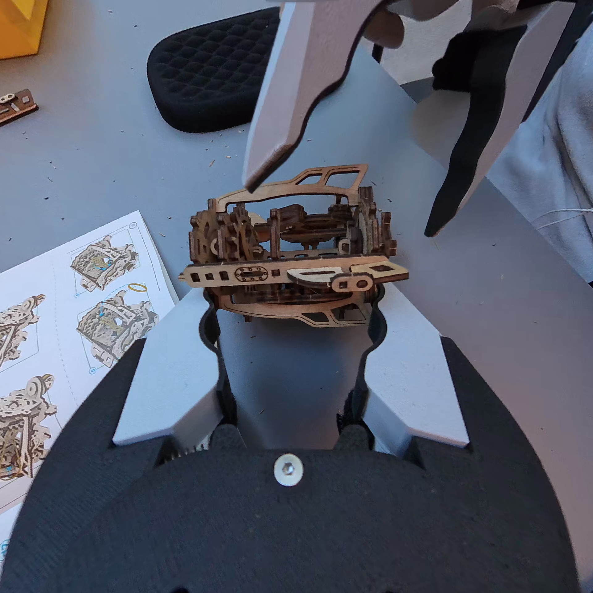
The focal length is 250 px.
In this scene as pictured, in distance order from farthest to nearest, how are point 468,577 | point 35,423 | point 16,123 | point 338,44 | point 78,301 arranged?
1. point 16,123
2. point 78,301
3. point 35,423
4. point 338,44
5. point 468,577

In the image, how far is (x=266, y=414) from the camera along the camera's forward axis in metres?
0.150

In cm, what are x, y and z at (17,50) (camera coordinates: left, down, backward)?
(29.2, -25.7, -26.0)

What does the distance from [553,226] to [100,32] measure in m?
0.502

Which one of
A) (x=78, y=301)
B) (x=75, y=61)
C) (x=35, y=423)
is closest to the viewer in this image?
(x=35, y=423)

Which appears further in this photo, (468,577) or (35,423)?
(35,423)

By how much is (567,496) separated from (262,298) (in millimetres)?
193

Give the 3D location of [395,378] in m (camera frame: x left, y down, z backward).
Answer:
(-0.029, 0.024, -0.073)

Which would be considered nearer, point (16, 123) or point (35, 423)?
point (35, 423)

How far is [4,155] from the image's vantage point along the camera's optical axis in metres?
0.222

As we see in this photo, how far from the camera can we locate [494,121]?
0.386 feet

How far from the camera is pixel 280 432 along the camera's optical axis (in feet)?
0.479

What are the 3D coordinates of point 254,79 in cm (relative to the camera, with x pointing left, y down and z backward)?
(3.7, -19.1, -22.0)

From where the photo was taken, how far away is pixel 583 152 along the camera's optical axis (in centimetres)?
18.8

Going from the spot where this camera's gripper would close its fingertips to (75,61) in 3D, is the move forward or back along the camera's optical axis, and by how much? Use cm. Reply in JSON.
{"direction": "forward", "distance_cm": 11.1}

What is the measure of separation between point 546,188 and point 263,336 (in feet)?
0.864

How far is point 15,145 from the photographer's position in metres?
0.226

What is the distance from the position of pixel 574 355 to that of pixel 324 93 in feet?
0.683

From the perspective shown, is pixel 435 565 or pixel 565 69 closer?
pixel 435 565

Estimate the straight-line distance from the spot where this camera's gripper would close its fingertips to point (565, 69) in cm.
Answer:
27.4

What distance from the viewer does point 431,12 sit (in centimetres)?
10.9

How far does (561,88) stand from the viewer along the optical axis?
198mm

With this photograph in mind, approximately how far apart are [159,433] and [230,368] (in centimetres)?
9.9

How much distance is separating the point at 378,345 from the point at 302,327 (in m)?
0.079

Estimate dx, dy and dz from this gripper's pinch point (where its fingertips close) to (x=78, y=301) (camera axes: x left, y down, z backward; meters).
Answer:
(0.144, 0.018, -0.013)

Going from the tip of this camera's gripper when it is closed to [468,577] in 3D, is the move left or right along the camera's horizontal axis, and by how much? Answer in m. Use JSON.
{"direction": "right", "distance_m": 0.027}

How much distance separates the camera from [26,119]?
0.778 ft
